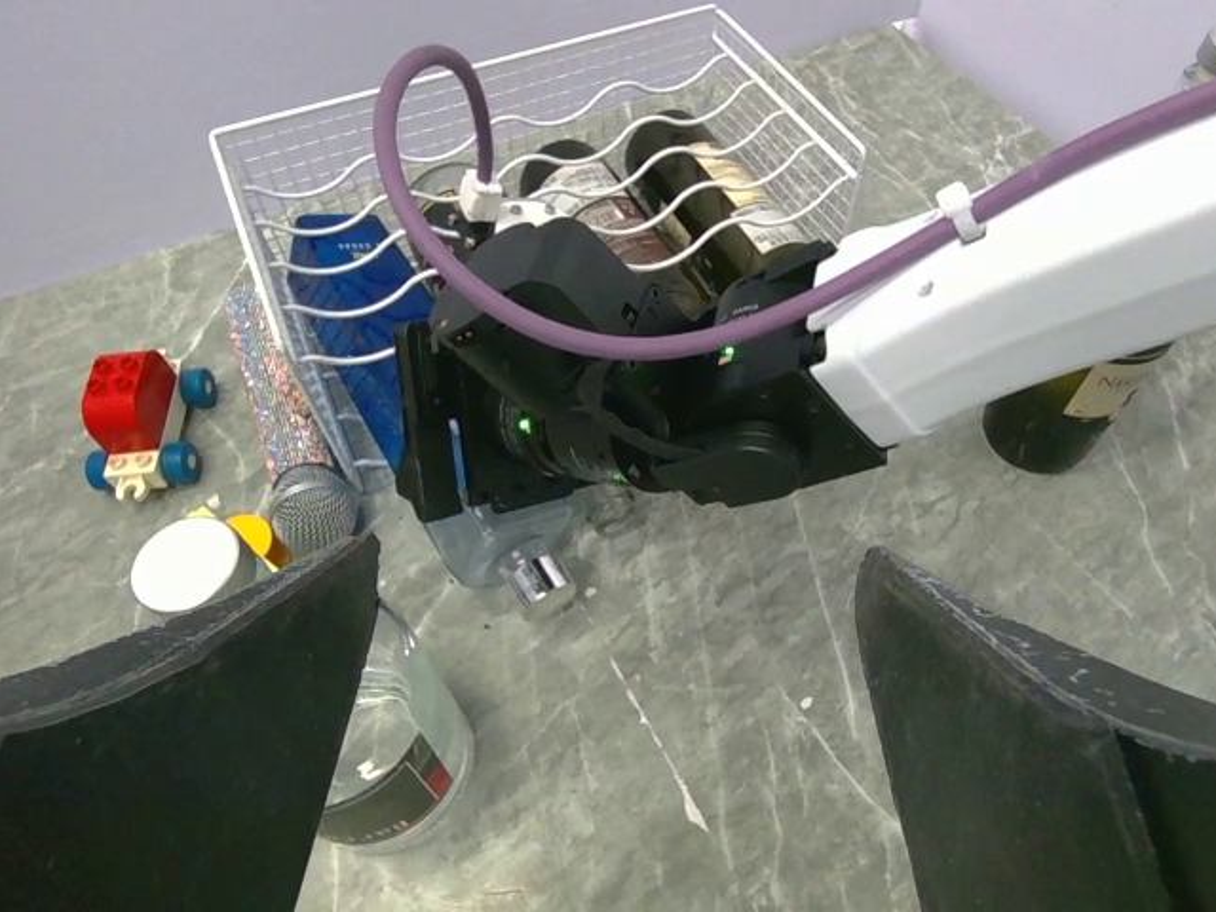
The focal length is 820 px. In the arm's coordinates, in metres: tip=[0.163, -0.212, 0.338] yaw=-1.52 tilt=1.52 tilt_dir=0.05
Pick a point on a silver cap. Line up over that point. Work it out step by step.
Silver cap: pixel (542, 584)
Going straight down, the gripper lands at: (605, 876)
Error right in the image: about -0.043 m
Error up in the image: about 0.144 m
Image right, in the arm's axes = (cos(yaw), sin(yaw)) = (cos(-1.52), sin(-1.52)) = (0.051, -0.999)
Image up, in the arm's axes = (-sin(yaw), cos(yaw)) = (0.999, 0.051)
Move = error right * image right + error up * image up = -0.043 * (0.051, -0.999) + 0.144 * (0.999, 0.051) = (0.142, 0.050) m
New position = tip + move = (0.163, -0.212) + (0.142, 0.050) = (0.305, -0.162) m
Length of the move = sqrt(0.142^2 + 0.050^2) = 0.151 m
Lined up before moving (within 0.02 m)? 0.151 >= 0.02, so no
